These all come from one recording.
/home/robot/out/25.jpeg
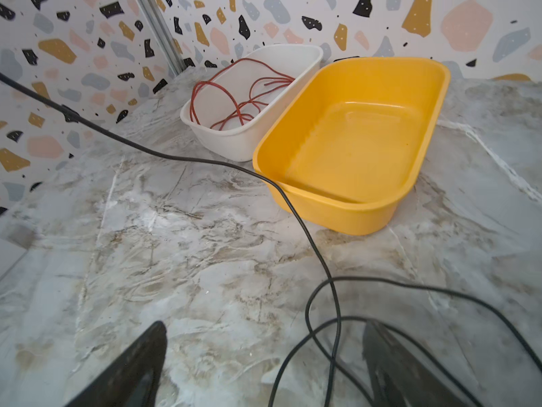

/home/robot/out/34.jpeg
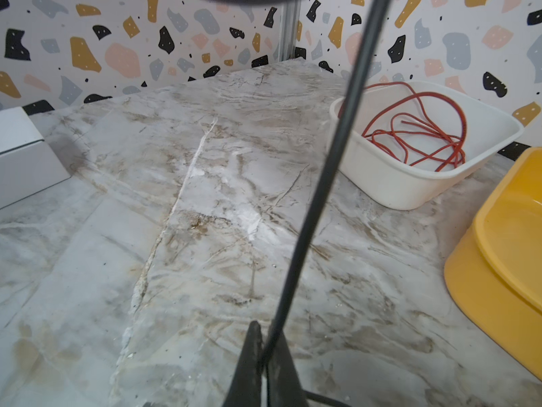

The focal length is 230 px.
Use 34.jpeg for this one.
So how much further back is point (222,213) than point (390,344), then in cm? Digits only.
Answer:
6.8
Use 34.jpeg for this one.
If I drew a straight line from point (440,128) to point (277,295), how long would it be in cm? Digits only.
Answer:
38.6
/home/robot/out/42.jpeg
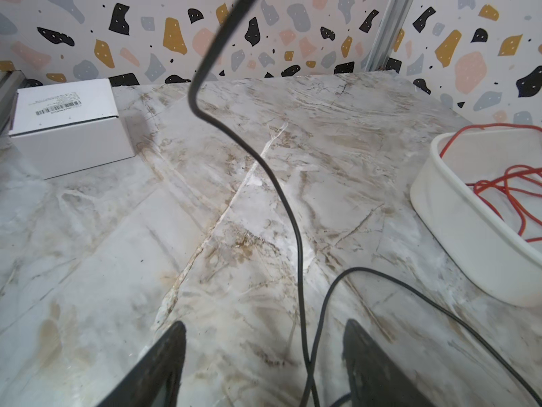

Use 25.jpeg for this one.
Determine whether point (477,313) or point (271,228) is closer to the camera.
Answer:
point (477,313)
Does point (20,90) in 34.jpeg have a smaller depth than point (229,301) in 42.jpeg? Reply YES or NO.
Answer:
NO
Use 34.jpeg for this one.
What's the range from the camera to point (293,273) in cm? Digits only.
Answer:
9.0
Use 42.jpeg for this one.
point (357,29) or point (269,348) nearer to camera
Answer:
point (269,348)
